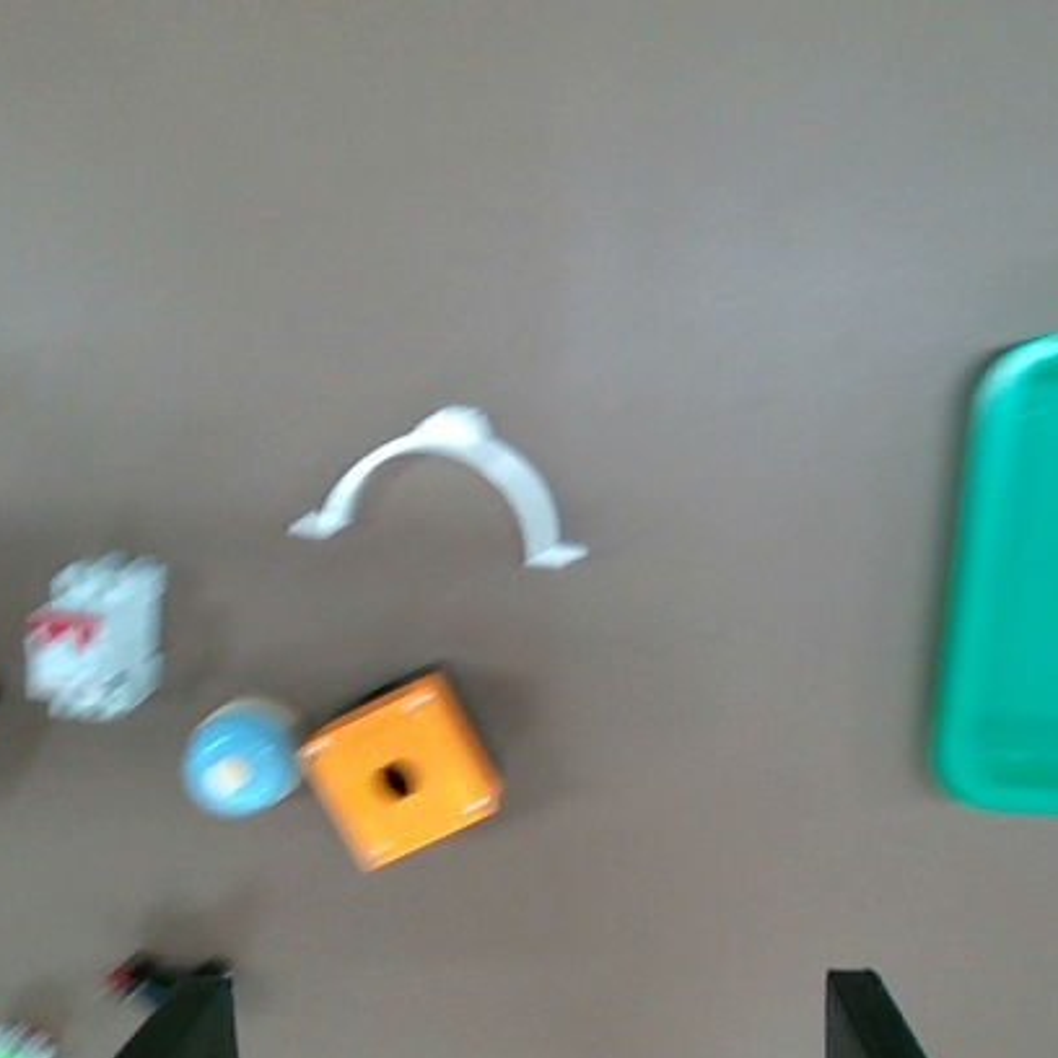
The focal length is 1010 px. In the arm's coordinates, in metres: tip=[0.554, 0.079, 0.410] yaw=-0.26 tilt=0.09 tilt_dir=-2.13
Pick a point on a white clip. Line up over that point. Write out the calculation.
White clip: pixel (455, 434)
Where the gripper would land: (590, 585)
Offset right in the image ~ -0.071 m
Offset up in the image ~ 0.086 m
Image right, in the arm's axes = (cos(yaw), sin(yaw)) = (cos(-0.26), sin(-0.26)) = (0.966, -0.257)
Image up, in the arm's axes = (-sin(yaw), cos(yaw)) = (0.257, 0.966)
Move = offset right * image right + offset up * image up = -0.071 * (0.966, -0.257) + 0.086 * (0.257, 0.966) = (-0.046, 0.101) m
Target = tip + move = (0.554, 0.079) + (-0.046, 0.101) = (0.508, 0.180) m
Length of the move = sqrt((-0.046)**2 + 0.101**2) = 0.111 m
Lined up already (within 0.02 m)? 0.111 >= 0.02, so no
